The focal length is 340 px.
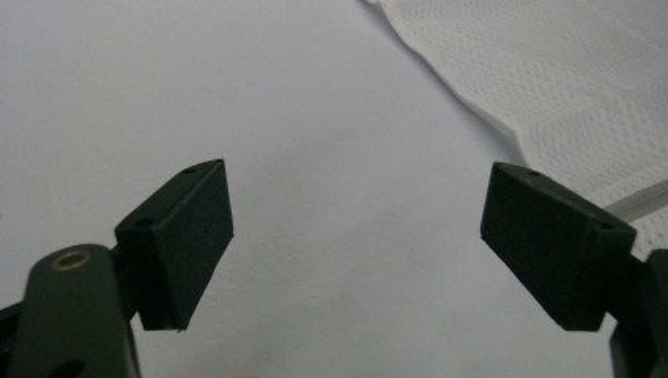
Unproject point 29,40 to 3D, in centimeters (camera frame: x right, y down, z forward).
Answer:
(-21.5, -10.5, 23.9)

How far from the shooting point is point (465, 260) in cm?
17.3

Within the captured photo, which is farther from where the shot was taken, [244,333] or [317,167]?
[317,167]

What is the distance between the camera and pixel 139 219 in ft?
0.236

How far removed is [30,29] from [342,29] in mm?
227

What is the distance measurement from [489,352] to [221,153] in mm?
170

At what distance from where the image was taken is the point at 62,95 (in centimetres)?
21.4

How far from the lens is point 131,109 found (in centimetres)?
21.2

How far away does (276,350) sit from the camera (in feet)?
0.480

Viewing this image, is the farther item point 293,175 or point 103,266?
point 293,175

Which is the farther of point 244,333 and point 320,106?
point 320,106

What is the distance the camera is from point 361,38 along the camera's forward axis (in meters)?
0.265

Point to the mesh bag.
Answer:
(567,71)

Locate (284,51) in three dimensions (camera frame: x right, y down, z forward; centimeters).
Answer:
(-3.7, -10.2, 25.1)

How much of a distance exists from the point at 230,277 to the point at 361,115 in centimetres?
12.7

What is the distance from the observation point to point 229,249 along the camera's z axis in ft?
0.552

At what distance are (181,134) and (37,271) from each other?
0.497 feet

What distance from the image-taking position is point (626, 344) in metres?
0.064
